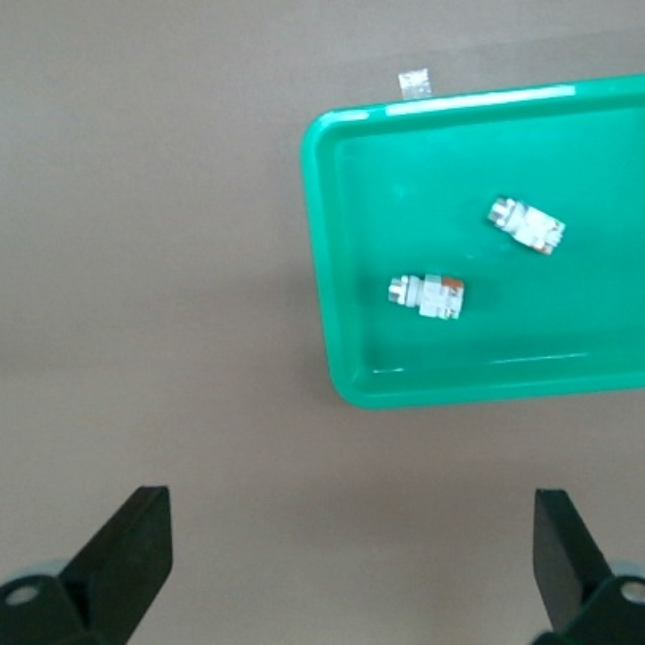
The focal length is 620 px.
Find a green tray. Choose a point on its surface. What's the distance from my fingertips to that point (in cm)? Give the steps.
Where the fingertips would meet: pixel (354, 503), depth ≈ 16.4 cm
Green tray: pixel (357, 166), depth ≈ 54.8 cm
Ahead = object depth − fingertip depth = 54.8 − 16.4 = 38.4 cm
Right of the fingertips ≈ -2.2 cm
Down from the fingertips ≈ -15.4 cm
Total distance = √(ahead² + right² + down²) = √(38.4² + (-2.2)² + (-15.4)²) = 41.4 cm
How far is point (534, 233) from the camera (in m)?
0.527
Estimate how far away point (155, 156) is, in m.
0.554
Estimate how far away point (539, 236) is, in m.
0.529
